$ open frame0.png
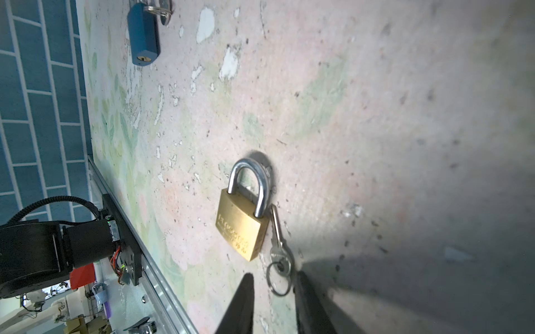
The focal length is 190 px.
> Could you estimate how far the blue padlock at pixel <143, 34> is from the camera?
~6.2 inches
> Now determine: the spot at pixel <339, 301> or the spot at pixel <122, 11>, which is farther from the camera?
the spot at pixel <122, 11>
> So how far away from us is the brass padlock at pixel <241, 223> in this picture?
~4.2 inches
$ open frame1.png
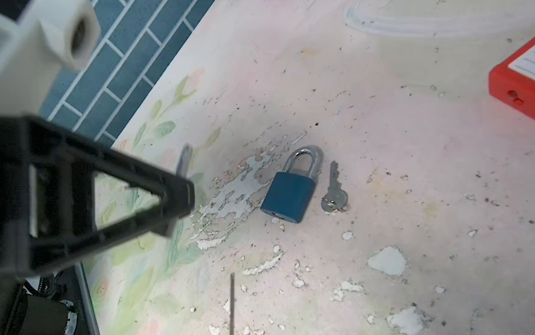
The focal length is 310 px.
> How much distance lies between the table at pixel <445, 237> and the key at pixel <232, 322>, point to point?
~6.3 inches
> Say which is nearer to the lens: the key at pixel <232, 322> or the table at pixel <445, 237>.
the table
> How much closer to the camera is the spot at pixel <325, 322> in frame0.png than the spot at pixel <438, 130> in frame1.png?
6.7 inches
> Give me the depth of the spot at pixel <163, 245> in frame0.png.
~8.7 inches
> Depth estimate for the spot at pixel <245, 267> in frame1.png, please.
~10.1 inches
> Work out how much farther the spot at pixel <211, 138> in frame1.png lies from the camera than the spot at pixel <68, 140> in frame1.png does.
~9.7 inches
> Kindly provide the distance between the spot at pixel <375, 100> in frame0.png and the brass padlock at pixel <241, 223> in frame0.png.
~3.3 inches
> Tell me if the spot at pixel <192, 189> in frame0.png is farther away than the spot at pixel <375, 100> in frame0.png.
yes
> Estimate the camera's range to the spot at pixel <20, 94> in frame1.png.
~6.0 inches
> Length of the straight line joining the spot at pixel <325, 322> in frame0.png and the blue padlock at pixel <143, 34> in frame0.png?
~8.7 inches
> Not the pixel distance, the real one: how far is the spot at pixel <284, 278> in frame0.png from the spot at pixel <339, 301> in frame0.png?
~1.2 inches
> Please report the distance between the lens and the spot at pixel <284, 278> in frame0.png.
~4.1 inches
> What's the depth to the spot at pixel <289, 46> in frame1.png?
~15.0 inches
